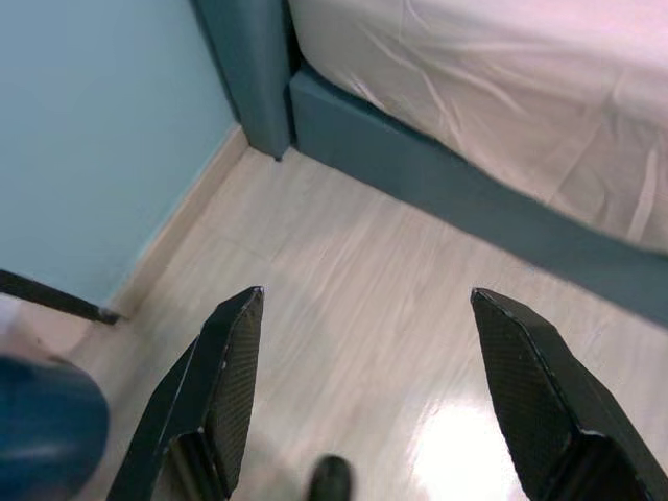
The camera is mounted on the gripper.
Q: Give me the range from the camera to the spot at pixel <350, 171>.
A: It's 82.5 centimetres away.
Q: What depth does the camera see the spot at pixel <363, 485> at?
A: Somewhere near 63.9 centimetres.
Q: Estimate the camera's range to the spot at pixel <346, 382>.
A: Around 69.8 centimetres.
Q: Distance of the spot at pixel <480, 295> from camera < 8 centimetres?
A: No
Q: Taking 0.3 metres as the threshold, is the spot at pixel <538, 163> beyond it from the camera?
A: Yes
